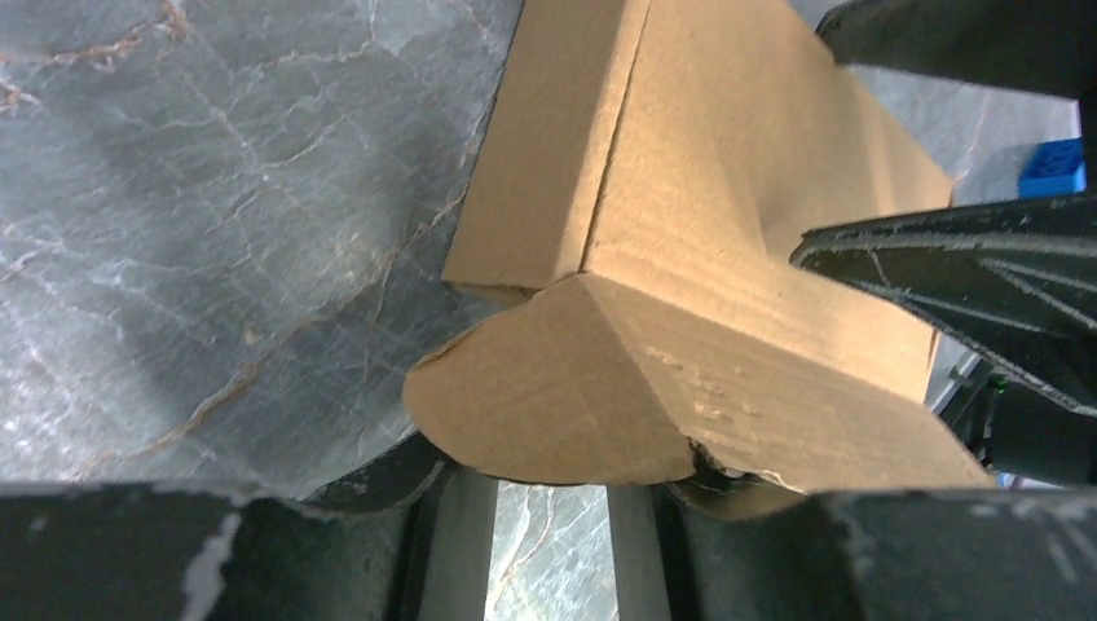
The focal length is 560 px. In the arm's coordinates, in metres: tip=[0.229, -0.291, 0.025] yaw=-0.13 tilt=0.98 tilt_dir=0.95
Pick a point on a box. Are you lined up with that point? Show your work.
Box: pixel (687, 142)
Going straight down, the gripper lands at: (549, 381)
Offset right in the image ≈ 0.013 m
Offset up in the image ≈ 0.057 m
Image right, in the arm's axes = (cos(yaw), sin(yaw)) = (cos(-0.13), sin(-0.13)) = (0.992, -0.130)
Image up, in the arm's axes = (-sin(yaw), cos(yaw)) = (0.130, 0.992)
Move = offset right × image right + offset up × image up = 0.013 × (0.992, -0.130) + 0.057 × (0.130, 0.992) = (0.020, 0.055) m
New position = tip + move = (0.229, -0.291) + (0.020, 0.055) = (0.249, -0.236) m
Distance to move = √(0.020² + 0.055²) = 0.059 m
Lined up (within 0.02 m)? 0.059 ≥ 0.02, so no
